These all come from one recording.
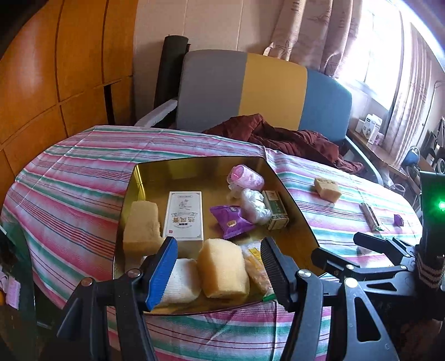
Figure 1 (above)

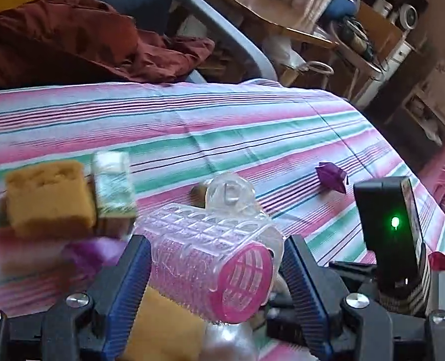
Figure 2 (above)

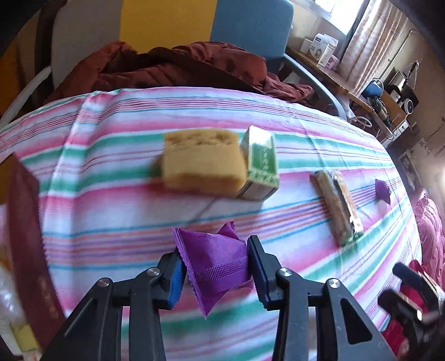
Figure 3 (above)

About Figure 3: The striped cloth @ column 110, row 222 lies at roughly 4.7 inches from the camera.
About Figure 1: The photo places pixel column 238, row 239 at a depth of 10.7 inches.
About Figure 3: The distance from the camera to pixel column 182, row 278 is 3.6 inches.
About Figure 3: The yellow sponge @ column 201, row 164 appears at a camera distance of 5.0 inches.
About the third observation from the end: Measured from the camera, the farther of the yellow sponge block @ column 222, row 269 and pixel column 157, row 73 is pixel column 157, row 73.
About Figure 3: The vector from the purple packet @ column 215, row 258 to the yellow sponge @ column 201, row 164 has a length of 2.7 inches.
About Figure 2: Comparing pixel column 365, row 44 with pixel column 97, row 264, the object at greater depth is pixel column 365, row 44.
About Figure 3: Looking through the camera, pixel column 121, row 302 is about 2.4 inches away.
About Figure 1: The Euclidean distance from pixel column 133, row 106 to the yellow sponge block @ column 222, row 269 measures 57.4 inches.
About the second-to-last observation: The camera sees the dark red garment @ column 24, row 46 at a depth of 12.9 inches.
